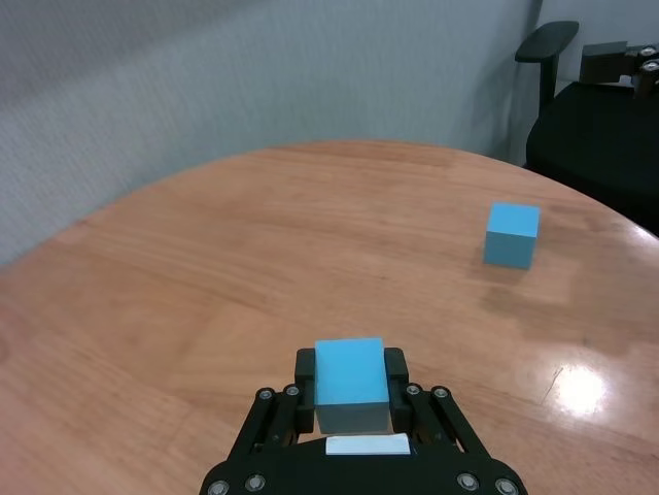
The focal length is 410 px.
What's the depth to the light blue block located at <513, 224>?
Somewhere near 25.8 centimeters.

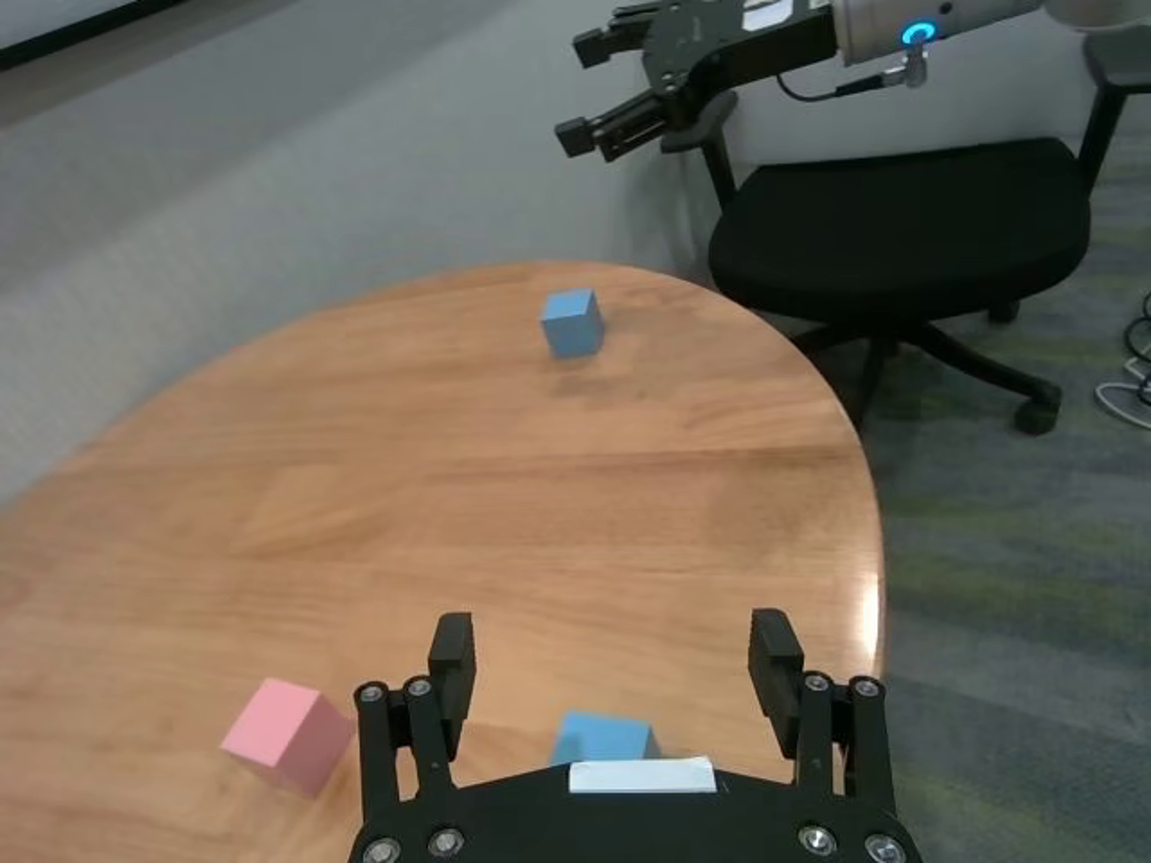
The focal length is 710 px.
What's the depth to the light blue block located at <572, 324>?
Somewhere near 43.5 centimeters.

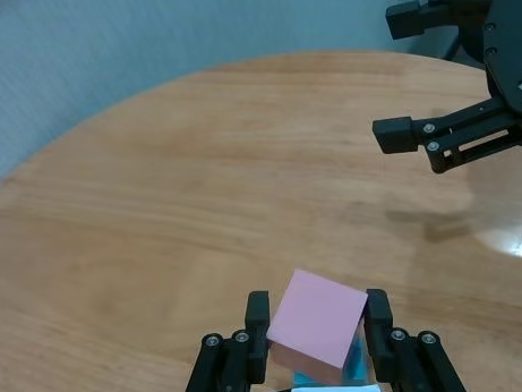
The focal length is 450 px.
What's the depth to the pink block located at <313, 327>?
Somewhere near 16.2 centimeters.

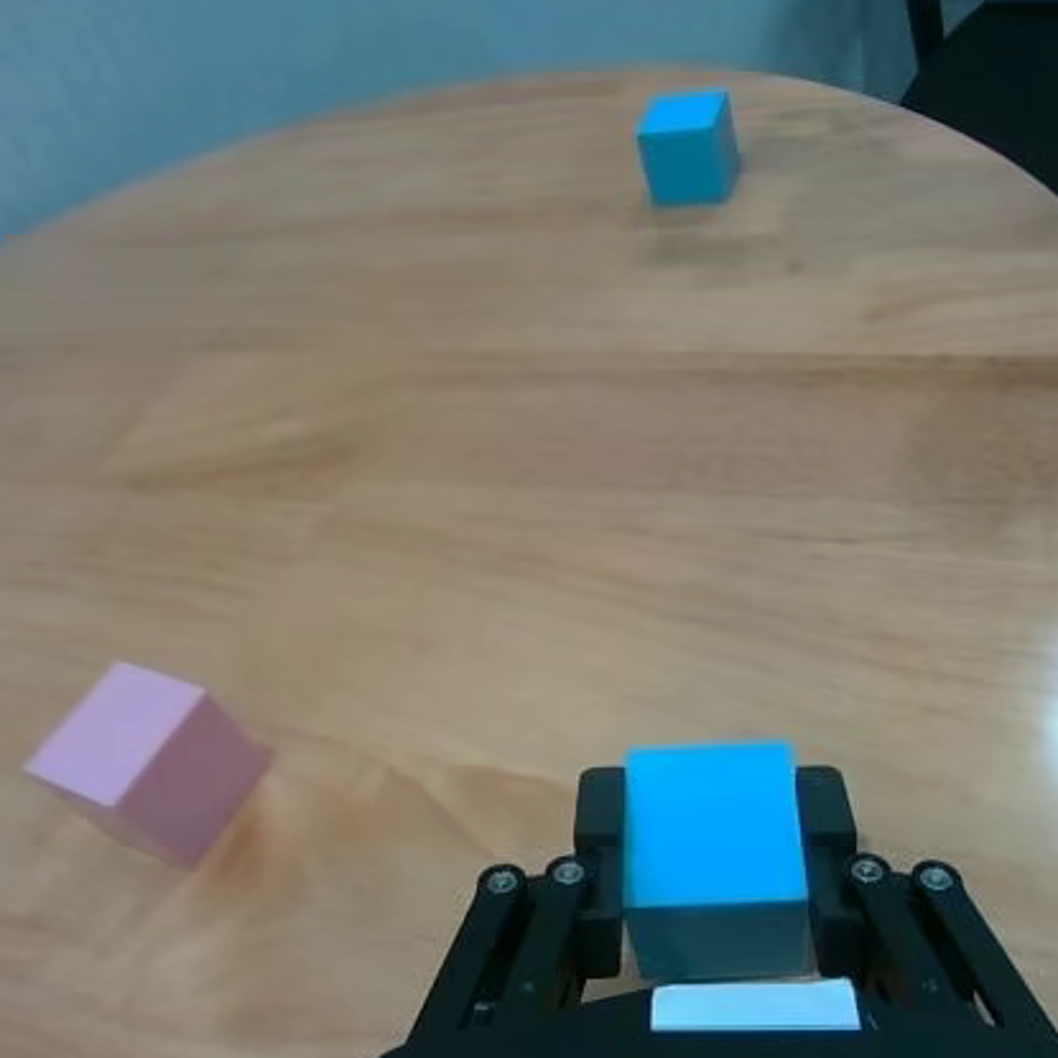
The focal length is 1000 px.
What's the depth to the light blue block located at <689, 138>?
Somewhere near 36.3 centimeters.

